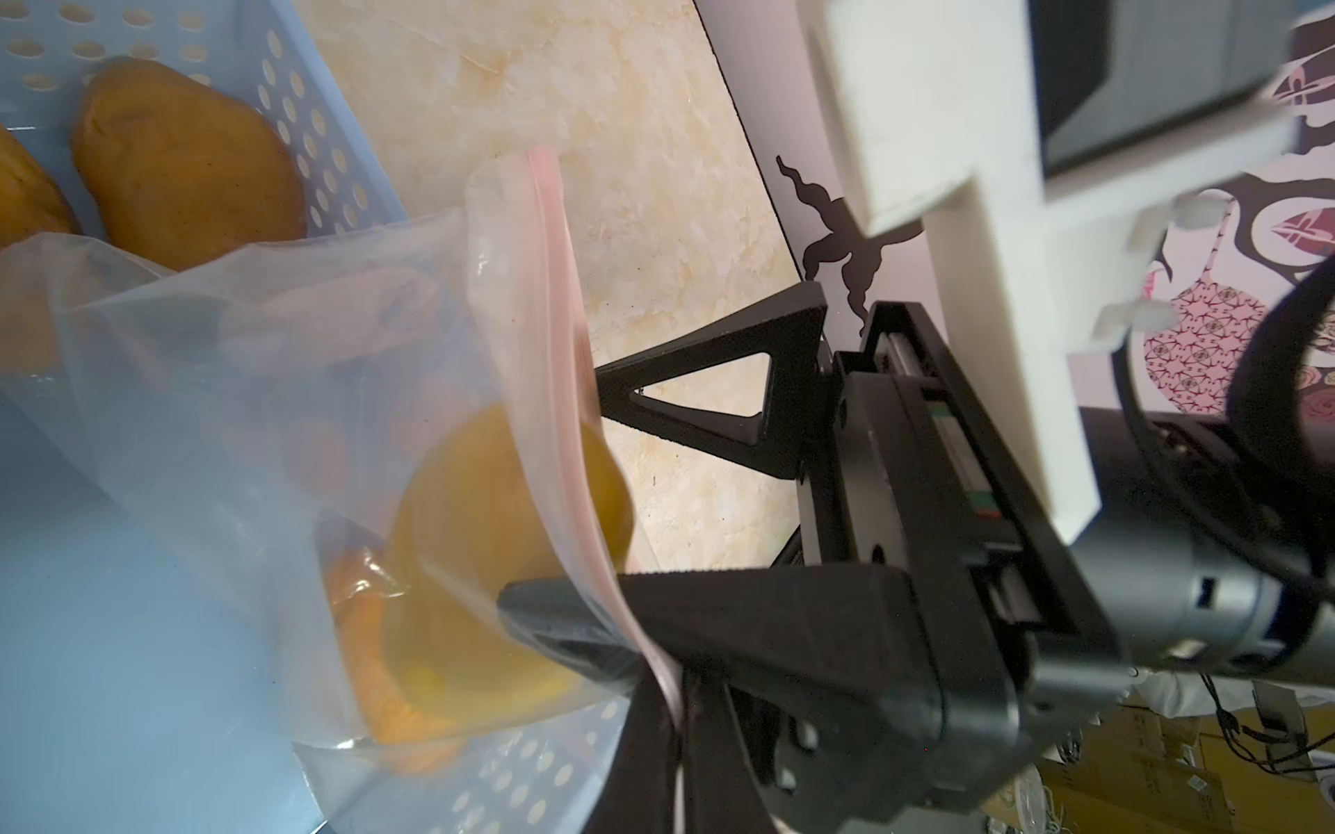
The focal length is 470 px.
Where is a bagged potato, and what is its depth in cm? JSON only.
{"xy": [183, 160], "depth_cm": 16.4}
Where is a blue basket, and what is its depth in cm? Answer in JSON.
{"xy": [238, 44], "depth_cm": 18.7}
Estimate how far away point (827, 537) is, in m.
0.137
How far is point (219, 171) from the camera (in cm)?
17.1
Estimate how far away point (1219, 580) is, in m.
0.090
